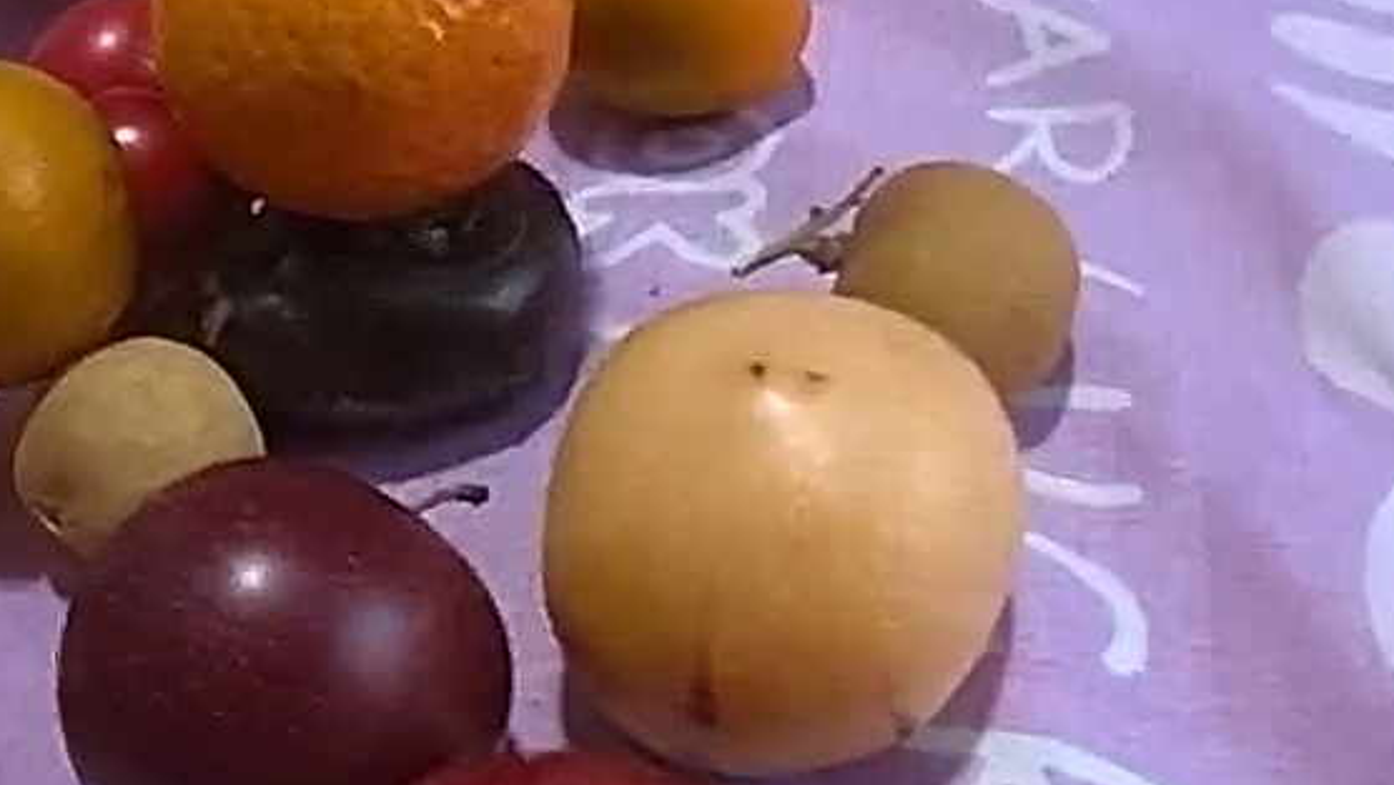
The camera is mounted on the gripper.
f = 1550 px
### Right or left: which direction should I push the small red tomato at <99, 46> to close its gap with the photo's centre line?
Right.

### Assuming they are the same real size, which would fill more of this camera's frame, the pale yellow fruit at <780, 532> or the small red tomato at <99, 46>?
The pale yellow fruit.

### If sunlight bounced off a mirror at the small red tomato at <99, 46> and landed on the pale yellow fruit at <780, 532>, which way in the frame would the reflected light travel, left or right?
Right.

